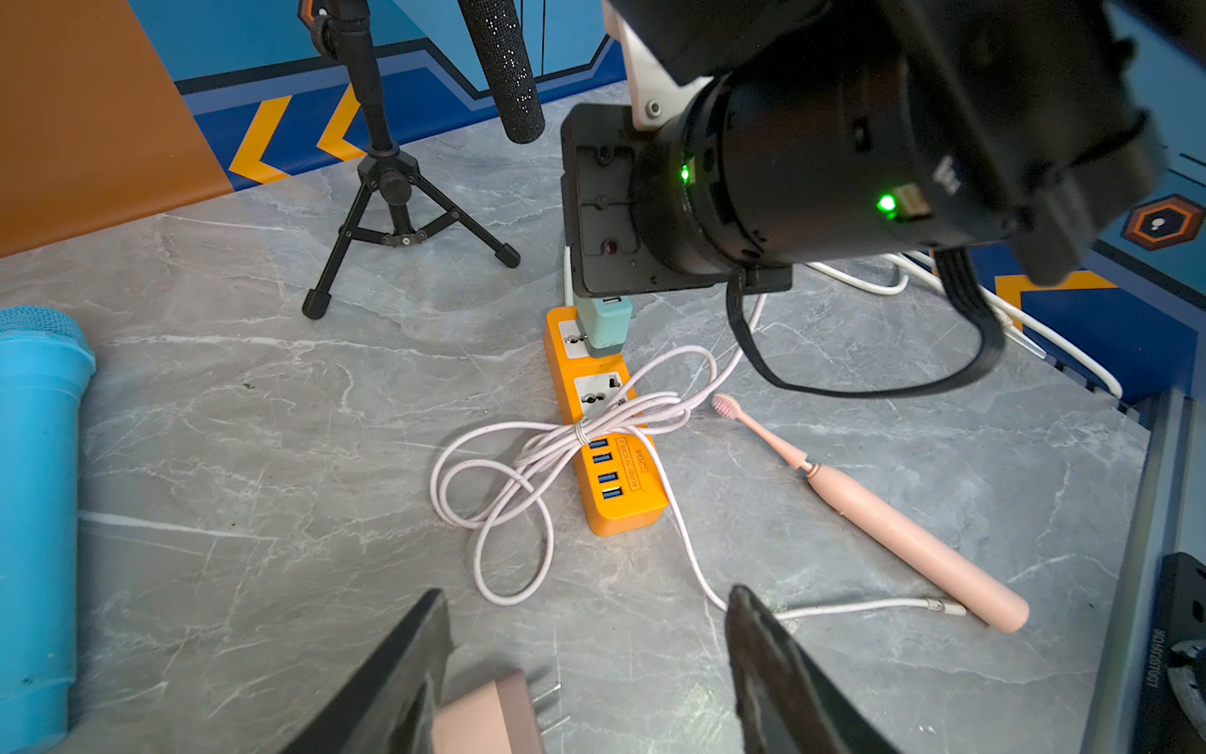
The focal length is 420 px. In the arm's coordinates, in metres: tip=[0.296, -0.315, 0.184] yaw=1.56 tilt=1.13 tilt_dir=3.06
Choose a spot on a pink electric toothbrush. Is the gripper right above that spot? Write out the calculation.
Pink electric toothbrush: at (919, 548)
Where the gripper would land: (543, 670)
Error right in the picture ≈ 0.240 m
Error up in the picture ≈ 0.062 m
Picture right, in the arm's axes = (cos(yaw), sin(yaw)) = (cos(1.56), sin(1.56)) = (0.011, 1.000)
Picture up, in the arm's axes = (-sin(yaw), cos(yaw)) = (-1.000, 0.011)
Move = error right × picture right + error up × picture up = 0.240 × (0.011, 1.000) + 0.062 × (-1.000, 0.011) = (-0.059, 0.241) m
Goal = tip + move = (0.296, -0.315) + (-0.059, 0.241) = (0.237, -0.074) m
Length of the move = √((-0.059)² + 0.241²) = 0.248 m
Lined up (within 0.02 m)? 0.248 ≥ 0.02, so no
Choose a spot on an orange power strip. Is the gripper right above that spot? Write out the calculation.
Orange power strip: at (625, 501)
Where the gripper would land: (543, 670)
Error right in the picture ≈ 0.042 m
Error up in the picture ≈ 0.077 m
Picture right, in the arm's axes = (cos(yaw), sin(yaw)) = (cos(1.56), sin(1.56)) = (0.011, 1.000)
Picture up, in the arm's axes = (-sin(yaw), cos(yaw)) = (-1.000, 0.011)
Move = error right × picture right + error up × picture up = 0.042 × (0.011, 1.000) + 0.077 × (-1.000, 0.011) = (-0.077, 0.043) m
Goal = tip + move = (0.296, -0.315) + (-0.077, 0.043) = (0.219, -0.272) m
Length of the move = √((-0.077)² + 0.043²) = 0.088 m
Lined up (within 0.02 m)? 0.088 ≥ 0.02, so no
